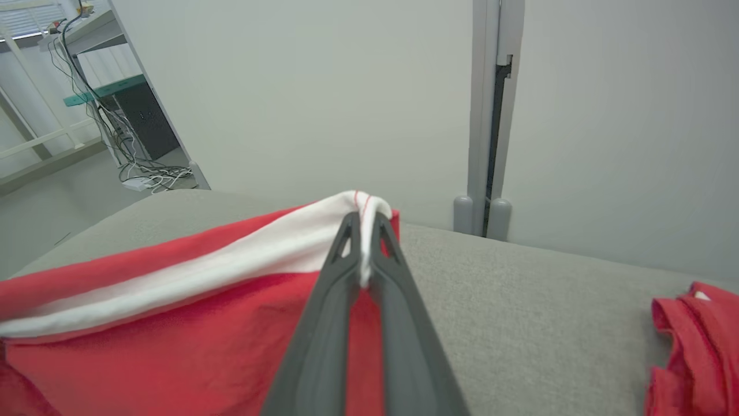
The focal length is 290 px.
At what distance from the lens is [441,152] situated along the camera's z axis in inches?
21.61

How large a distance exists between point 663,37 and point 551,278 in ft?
1.137

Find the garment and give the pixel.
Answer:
[174,323]

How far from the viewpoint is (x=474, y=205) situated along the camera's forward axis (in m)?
0.578

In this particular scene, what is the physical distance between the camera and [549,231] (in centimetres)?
54.3

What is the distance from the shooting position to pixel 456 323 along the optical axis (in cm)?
22.2

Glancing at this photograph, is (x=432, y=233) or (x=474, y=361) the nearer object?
(x=474, y=361)

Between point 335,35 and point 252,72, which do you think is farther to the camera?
point 252,72

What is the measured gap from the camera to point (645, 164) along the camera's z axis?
411 millimetres

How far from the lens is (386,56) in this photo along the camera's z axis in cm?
49.5

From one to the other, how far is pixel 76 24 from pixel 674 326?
2.018 meters

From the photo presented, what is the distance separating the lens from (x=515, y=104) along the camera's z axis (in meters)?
0.451

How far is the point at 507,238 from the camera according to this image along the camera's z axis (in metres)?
0.593

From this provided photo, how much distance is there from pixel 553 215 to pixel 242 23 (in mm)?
743

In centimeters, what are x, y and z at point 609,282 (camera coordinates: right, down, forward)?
(21.3, 7.1, 24.2)

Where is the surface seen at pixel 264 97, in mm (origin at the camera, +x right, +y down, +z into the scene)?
(-254, -258, 686)

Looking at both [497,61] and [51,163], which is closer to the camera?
[497,61]

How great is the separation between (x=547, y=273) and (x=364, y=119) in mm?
442
